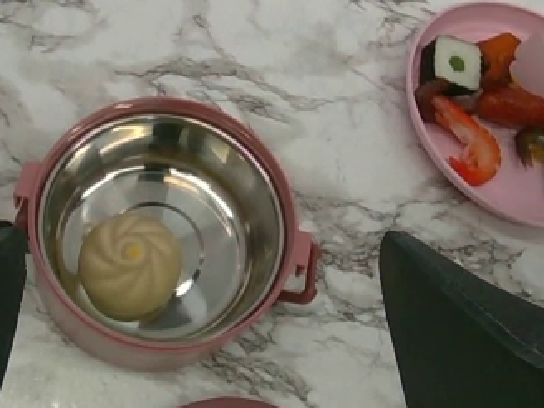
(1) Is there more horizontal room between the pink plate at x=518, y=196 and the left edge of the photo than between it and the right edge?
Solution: yes
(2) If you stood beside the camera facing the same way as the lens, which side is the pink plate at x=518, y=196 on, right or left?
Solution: right
